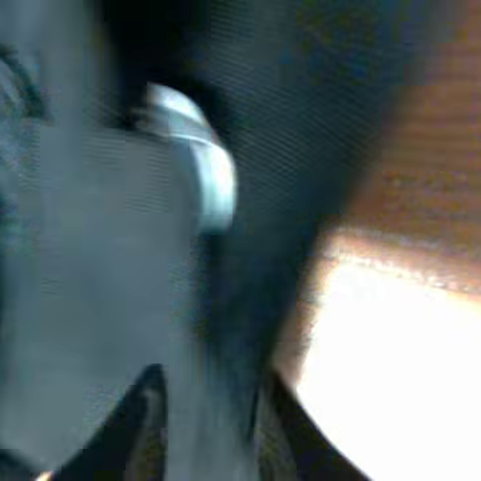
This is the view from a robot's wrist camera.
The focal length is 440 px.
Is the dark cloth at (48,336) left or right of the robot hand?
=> Left
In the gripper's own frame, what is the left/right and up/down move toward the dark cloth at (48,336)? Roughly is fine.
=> Left by 0.06 metres, then down by 0.03 metres
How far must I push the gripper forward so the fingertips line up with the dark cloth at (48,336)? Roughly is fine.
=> 0.06 metres
